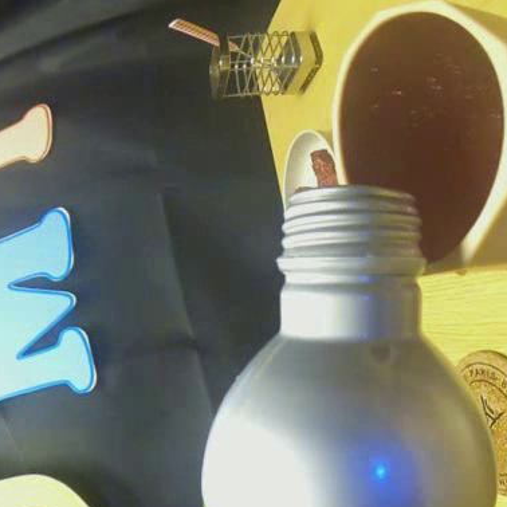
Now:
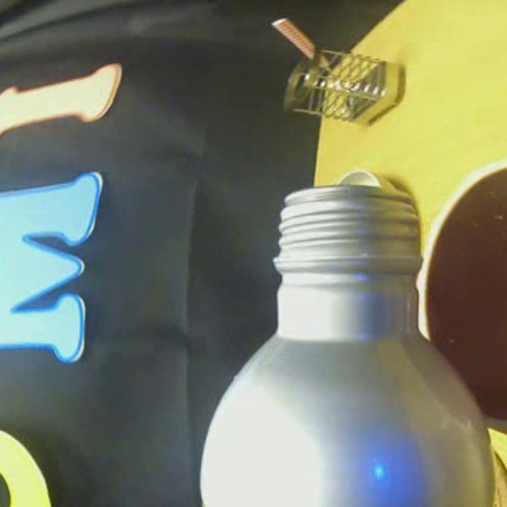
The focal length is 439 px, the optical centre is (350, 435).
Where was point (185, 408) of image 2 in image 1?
[209, 410]
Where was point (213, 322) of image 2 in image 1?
[216, 321]
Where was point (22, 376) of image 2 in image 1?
[45, 417]
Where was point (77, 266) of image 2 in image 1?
[68, 299]
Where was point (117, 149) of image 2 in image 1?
[71, 181]
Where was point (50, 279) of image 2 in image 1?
[46, 319]
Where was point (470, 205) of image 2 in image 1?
[363, 92]
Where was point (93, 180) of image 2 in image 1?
[59, 215]
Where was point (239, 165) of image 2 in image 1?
[196, 167]
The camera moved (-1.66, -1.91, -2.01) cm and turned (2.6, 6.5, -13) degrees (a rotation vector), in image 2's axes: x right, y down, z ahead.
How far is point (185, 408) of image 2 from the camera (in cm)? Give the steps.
In image 1: (209, 410)
Lens distortion: too large to triangulate
Depth by eye ≈ 64.5 cm
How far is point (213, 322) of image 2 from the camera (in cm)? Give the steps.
In image 1: (216, 321)
Lens distortion: too large to triangulate
Depth by eye ≈ 63.5 cm
